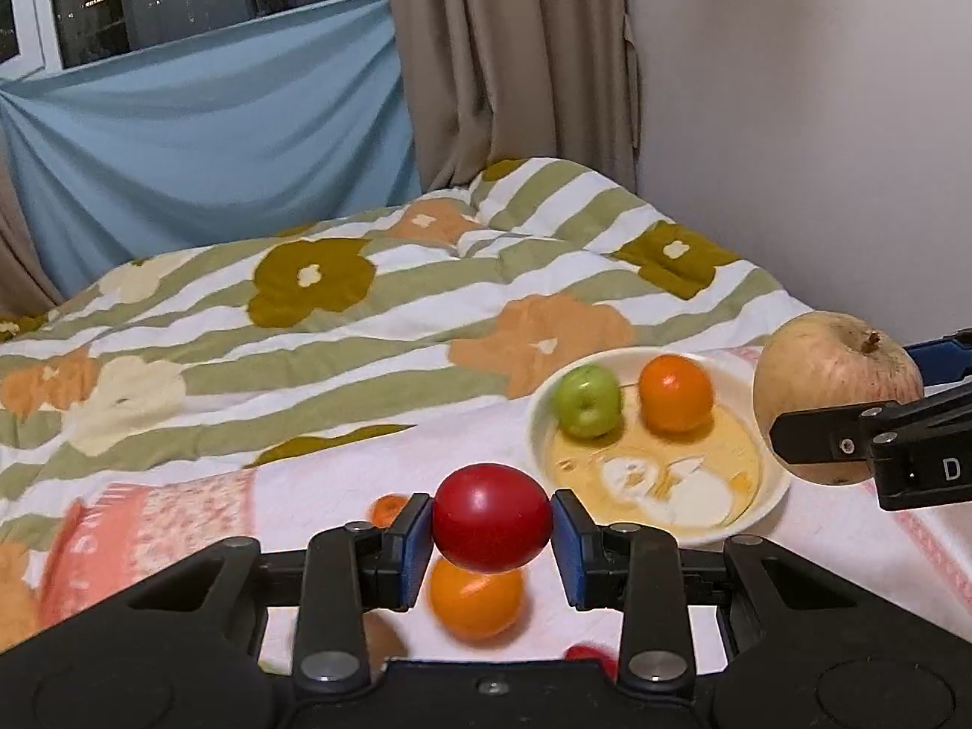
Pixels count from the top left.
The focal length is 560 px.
Operator: Would nudging the orange seen at [676, 394] leftward in the camera's view give it more room from the small red fruit seen at [492, 517]?
Robot: no
Operator: Imagine walking toward the camera from a point far beyond both objects along its line of sight. Which would you reach second, the small red fruit seen at [492, 517] or the green apple?
Robot: the small red fruit
Operator: Suppose the lens faces south horizontally: is the orange seen at [676, 394] more to the east or west of the image centre?
Robot: west
Operator: Would tapping the white bowl seen at [772, 497] from the right move it closer to the middle of the image?
Robot: yes
Operator: If the robot must leave behind whichever item appears nearer the top of the photo, which of the small red fruit seen at [492, 517] or the green apple does it take?
Robot: the small red fruit
Operator: To slip past the white bowl seen at [772, 497] without contact, should the gripper travel along the left or right part of the frame?
Robot: left
